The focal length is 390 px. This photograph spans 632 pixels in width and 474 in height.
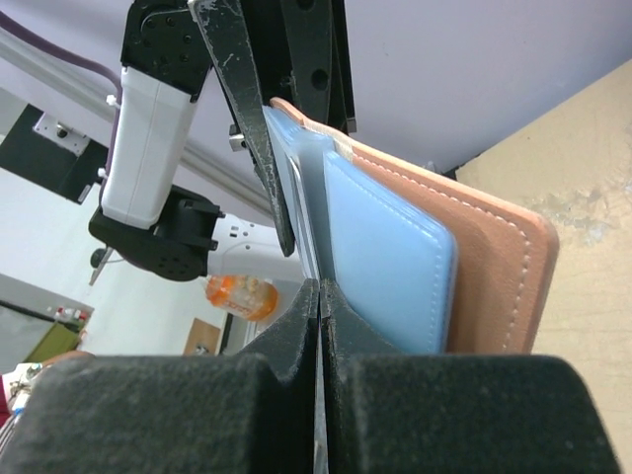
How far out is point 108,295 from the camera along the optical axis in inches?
97.84

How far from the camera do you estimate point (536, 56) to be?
55.0 cm

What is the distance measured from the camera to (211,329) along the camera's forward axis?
2.89 meters

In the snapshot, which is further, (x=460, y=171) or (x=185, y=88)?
(x=460, y=171)

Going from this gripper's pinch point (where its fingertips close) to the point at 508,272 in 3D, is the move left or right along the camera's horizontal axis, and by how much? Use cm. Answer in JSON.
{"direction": "right", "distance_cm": 3.8}

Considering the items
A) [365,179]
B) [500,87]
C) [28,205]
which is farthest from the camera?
[28,205]

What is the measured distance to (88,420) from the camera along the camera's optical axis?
1.23 inches

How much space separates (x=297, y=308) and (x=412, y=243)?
0.04 meters

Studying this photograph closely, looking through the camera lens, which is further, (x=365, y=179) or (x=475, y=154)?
(x=475, y=154)

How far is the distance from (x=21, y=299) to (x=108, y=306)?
0.45 m

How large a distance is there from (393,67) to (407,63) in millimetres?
21

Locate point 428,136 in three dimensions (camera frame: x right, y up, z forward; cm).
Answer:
(18.7, 18.6, 68.4)

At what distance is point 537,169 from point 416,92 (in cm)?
21.9

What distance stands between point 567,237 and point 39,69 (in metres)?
0.80

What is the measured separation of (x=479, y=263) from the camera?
0.08 metres

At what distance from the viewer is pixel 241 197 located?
2.578ft

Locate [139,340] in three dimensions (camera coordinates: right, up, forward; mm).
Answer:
(-1200, -642, 2526)

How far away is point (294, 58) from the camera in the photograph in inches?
6.97

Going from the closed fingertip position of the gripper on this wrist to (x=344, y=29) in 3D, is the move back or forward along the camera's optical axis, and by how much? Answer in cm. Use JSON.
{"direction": "forward", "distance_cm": 5.4}

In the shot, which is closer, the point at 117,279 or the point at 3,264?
the point at 3,264

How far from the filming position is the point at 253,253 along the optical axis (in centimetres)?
45.2

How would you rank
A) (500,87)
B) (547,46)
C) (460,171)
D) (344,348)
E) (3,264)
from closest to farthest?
(344,348), (547,46), (500,87), (460,171), (3,264)

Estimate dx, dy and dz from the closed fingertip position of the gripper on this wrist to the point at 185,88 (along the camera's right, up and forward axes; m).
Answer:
(-0.103, 0.132, 0.142)

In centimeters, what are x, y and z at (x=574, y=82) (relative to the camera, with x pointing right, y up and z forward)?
(37.4, 23.8, 56.9)

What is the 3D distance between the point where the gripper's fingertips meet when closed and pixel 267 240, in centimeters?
31.6

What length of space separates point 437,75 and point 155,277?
2.57 meters

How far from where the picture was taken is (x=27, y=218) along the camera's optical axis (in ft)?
7.64
